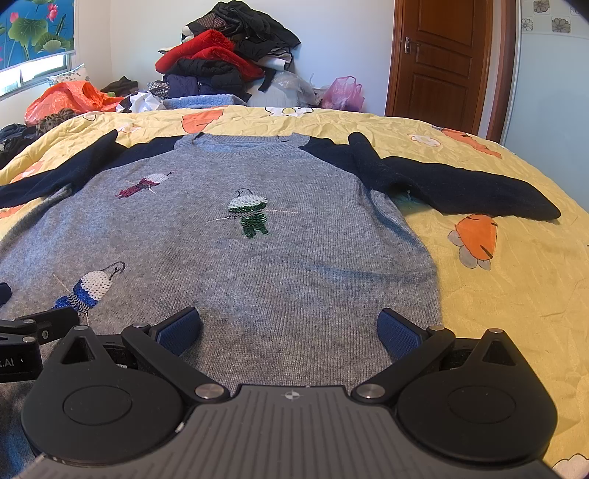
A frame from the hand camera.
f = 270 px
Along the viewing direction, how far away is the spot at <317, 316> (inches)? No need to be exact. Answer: 6 in from the camera.
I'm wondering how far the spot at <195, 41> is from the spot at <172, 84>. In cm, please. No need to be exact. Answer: Looks like 30 cm.
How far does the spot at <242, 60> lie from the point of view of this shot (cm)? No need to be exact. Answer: Roughly 138 cm.
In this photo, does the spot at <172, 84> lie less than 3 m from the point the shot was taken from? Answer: yes
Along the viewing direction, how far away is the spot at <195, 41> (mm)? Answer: Estimated at 1211 mm.
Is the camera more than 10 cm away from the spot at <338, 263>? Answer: yes
